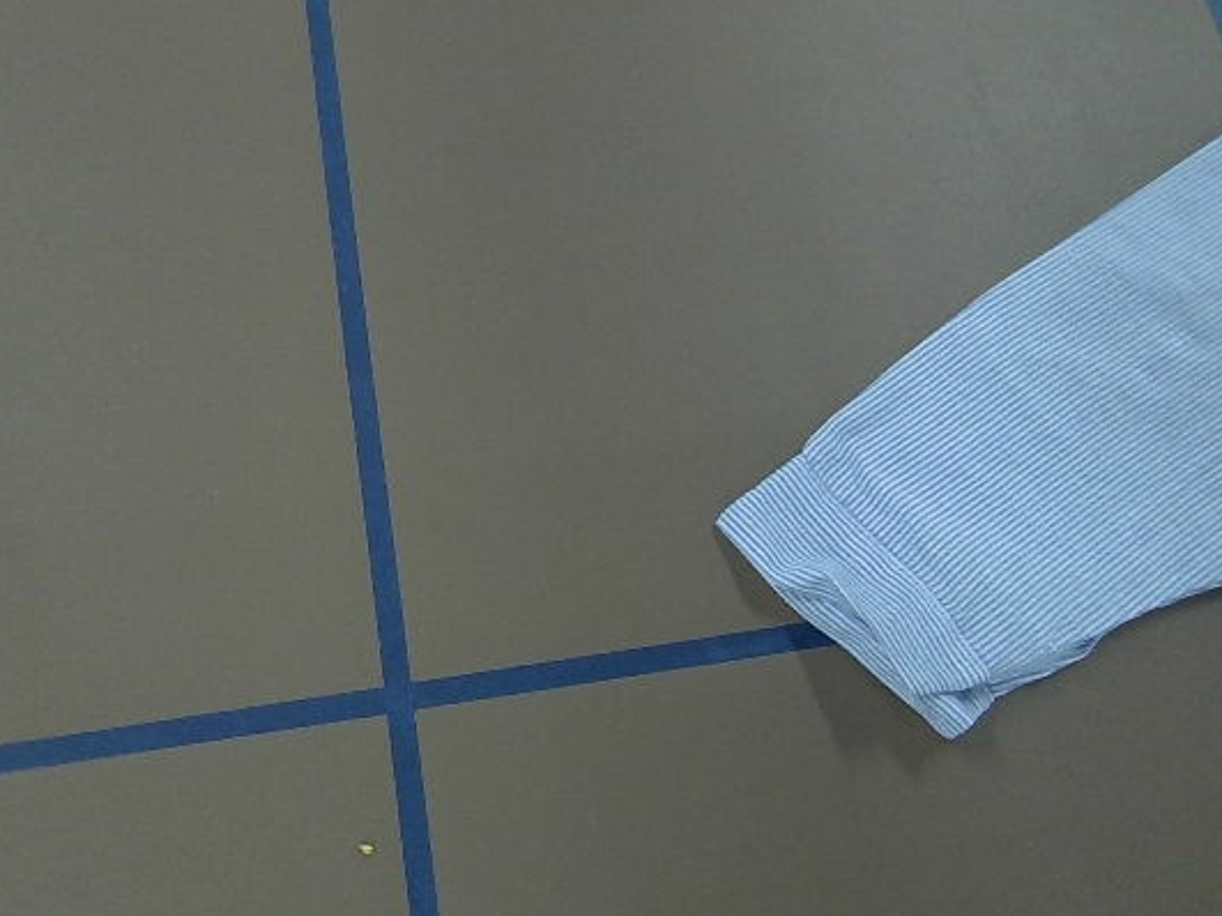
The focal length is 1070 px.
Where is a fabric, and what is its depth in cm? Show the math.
Pixel: (1050, 475)
Edge pixels: (980, 299), (1178, 596)
Size in the image = √((1178 - 980)² + (596 - 299)²) = 357 px
True size ≈ 13.6 cm
Depth = focal length × true size / size in the image = 1070 × 13.6 / 357 = 40.8 cm
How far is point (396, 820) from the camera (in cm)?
38.0
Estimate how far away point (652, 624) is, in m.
0.400
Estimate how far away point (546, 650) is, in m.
0.397
